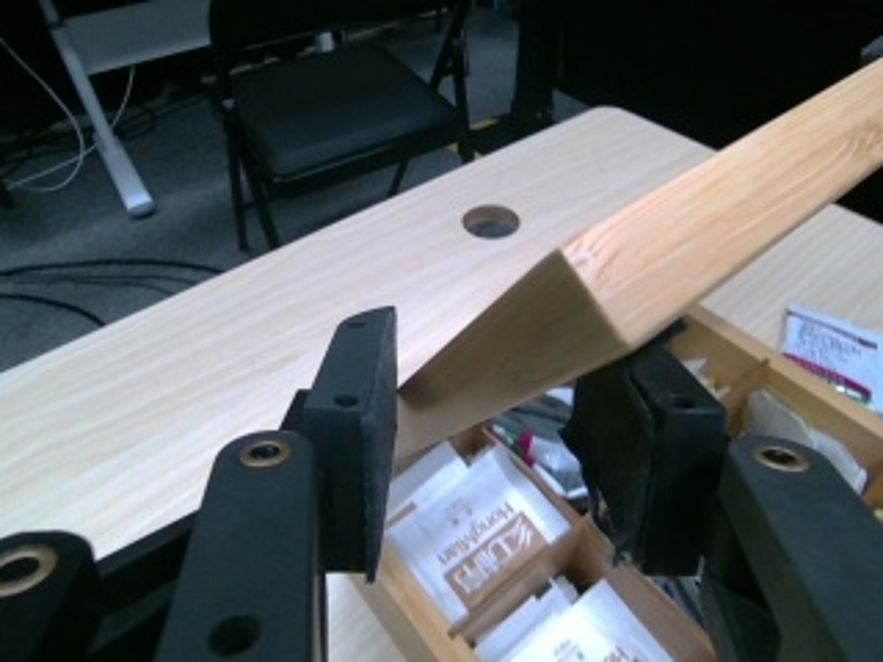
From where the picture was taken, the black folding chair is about 1.132 meters away.
